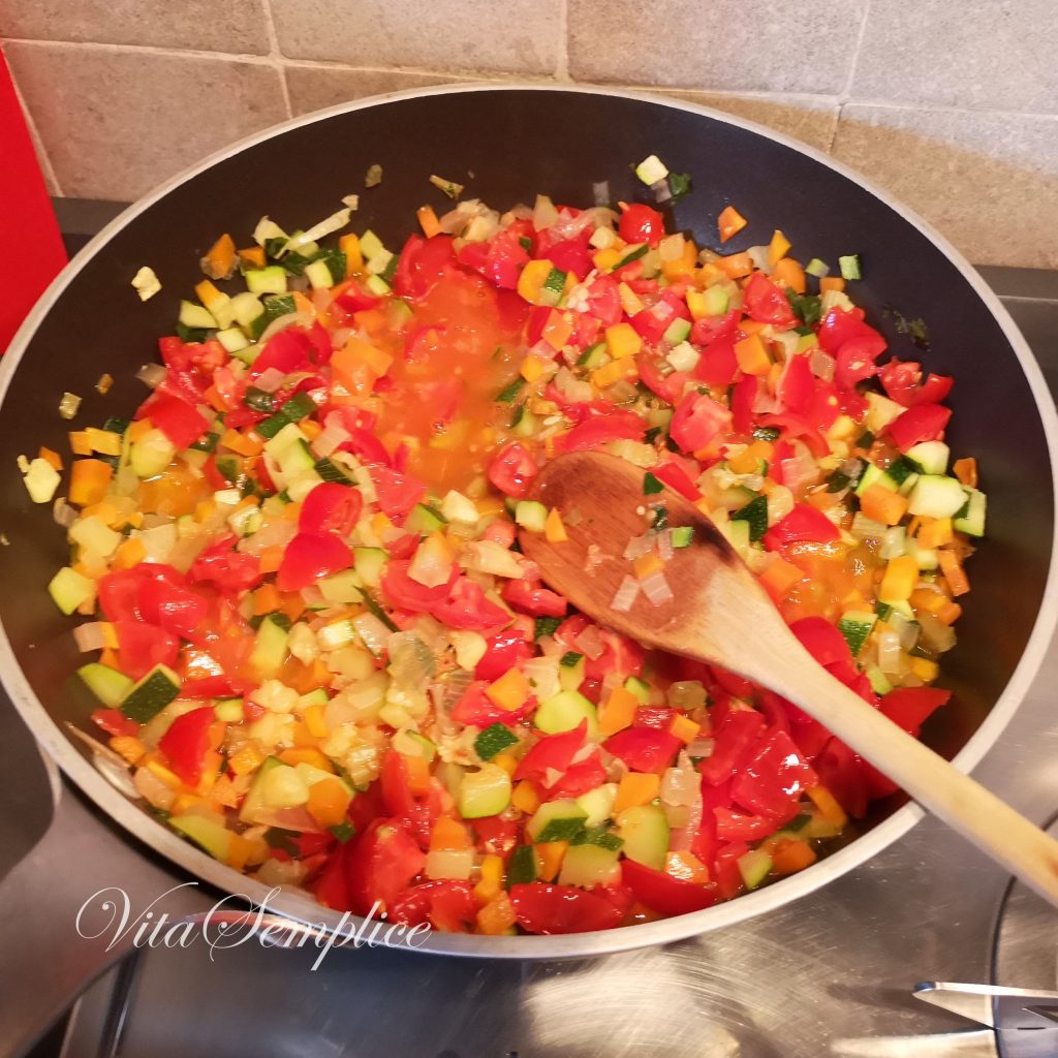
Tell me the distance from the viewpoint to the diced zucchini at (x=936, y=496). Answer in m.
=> 0.399 m
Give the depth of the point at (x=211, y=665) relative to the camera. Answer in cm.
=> 39.4 cm
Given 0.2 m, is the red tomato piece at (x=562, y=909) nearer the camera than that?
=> no
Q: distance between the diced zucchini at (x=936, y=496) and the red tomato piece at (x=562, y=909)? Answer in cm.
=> 15.8 cm
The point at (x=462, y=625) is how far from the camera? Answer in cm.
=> 39.0 cm
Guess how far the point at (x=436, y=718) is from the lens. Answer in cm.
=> 38.1 cm
